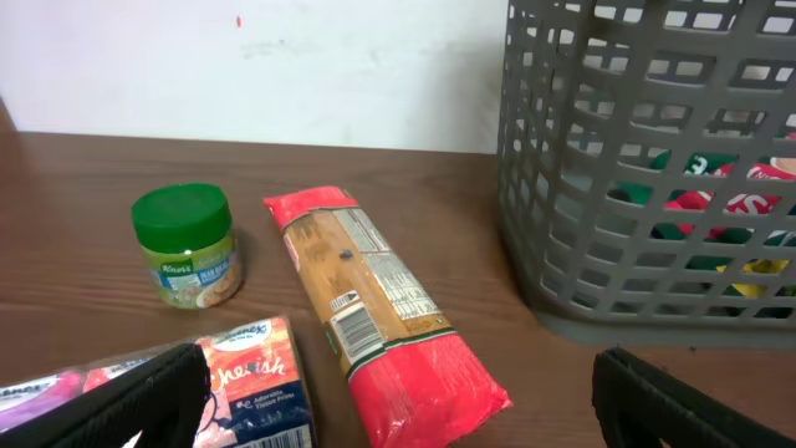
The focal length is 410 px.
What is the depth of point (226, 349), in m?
0.23
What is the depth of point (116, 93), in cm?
57.6
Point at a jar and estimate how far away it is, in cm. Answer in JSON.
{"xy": [187, 243], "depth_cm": 28.6}
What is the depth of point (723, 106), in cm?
19.3
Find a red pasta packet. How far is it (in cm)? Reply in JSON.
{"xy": [372, 310], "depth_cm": 29.0}
